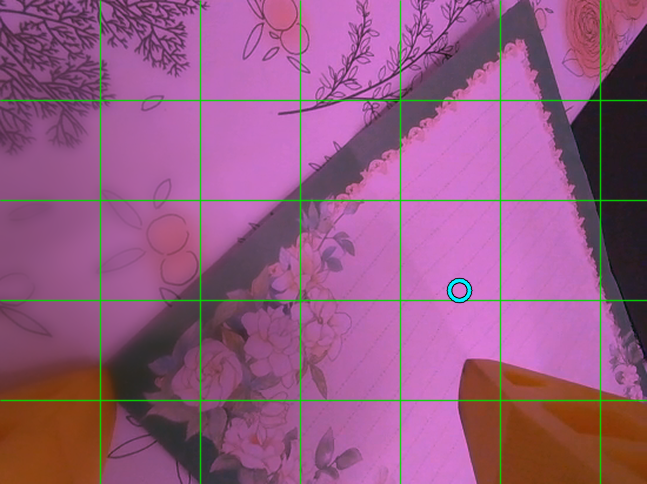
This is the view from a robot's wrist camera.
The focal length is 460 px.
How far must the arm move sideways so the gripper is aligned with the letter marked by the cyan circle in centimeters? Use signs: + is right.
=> +6.0
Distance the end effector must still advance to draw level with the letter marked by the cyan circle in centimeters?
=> 5.7
